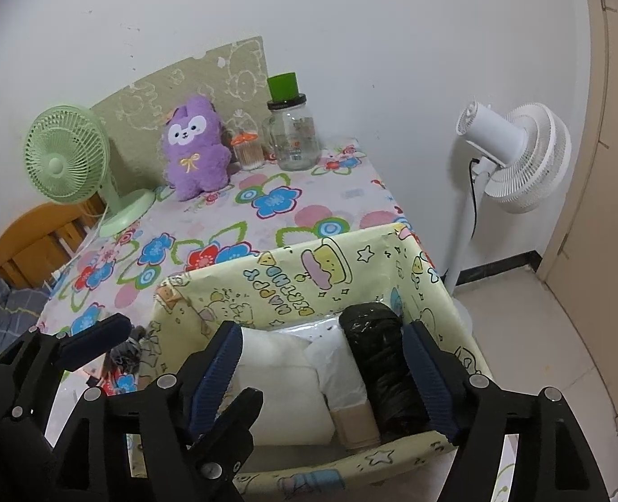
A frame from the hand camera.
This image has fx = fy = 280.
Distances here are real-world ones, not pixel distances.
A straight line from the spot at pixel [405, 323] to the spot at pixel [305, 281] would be 8.4 centimeters long.
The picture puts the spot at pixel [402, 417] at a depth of 14.6 centimeters.
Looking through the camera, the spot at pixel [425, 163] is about 67.7 centimeters away.
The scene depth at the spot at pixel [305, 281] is 21.0 centimeters.
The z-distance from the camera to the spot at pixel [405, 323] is 19.8 centimeters.
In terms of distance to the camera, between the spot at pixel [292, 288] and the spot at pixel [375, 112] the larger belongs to the spot at pixel [375, 112].
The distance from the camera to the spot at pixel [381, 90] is 54.5 centimeters.
